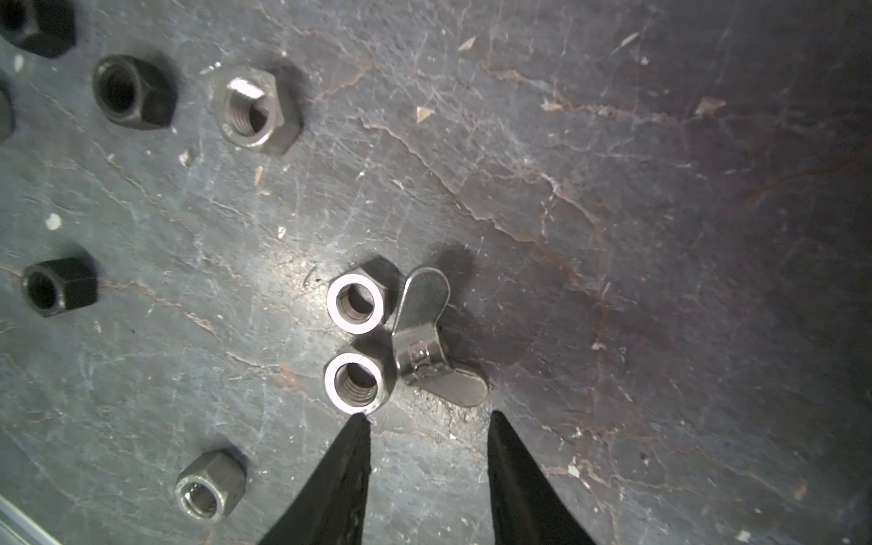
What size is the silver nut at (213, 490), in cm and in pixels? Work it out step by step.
True span ~ 2.6 cm
Opposite edges: (188, 465), (232, 509)
Apparent span = sqrt((232 - 188)**2 + (509 - 465)**2) = 62 px
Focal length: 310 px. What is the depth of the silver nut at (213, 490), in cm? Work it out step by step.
Distance = focal length * true span / apparent span = 310 * 2.6 / 62 = 13.0 cm
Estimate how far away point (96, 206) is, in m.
0.129
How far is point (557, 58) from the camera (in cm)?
9.7
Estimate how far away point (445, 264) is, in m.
0.112
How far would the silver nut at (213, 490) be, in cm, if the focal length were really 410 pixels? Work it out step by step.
Distance = focal length * true span / apparent span = 410 * 2.6 / 62 = 17.2 cm
